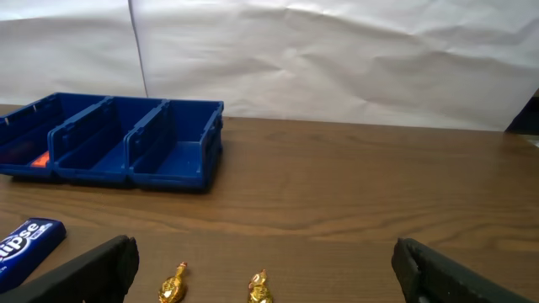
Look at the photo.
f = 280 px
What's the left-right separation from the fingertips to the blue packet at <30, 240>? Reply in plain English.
The lateral offset of the blue packet at <30, 240> from the gripper fingertips is 0.235 meters left.
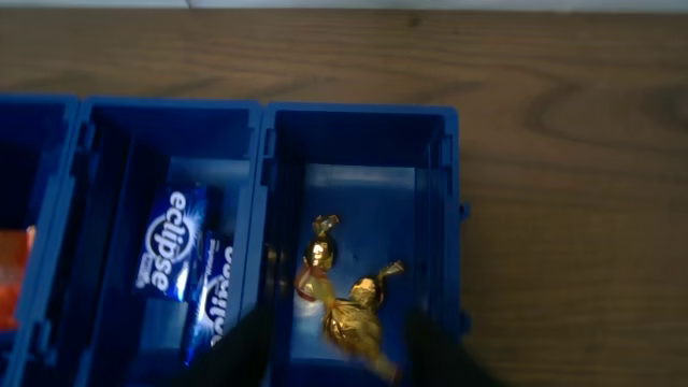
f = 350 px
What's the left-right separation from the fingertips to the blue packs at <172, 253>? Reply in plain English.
The lateral offset of the blue packs at <172, 253> from the gripper fingertips is 0.110 meters left.
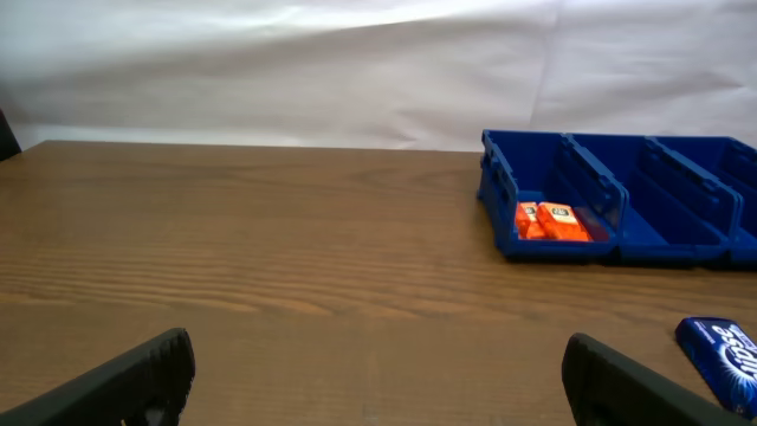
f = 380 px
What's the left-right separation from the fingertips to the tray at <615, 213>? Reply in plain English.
The lateral offset of the tray at <615, 213> from the gripper fingertips is 0.208 meters right.
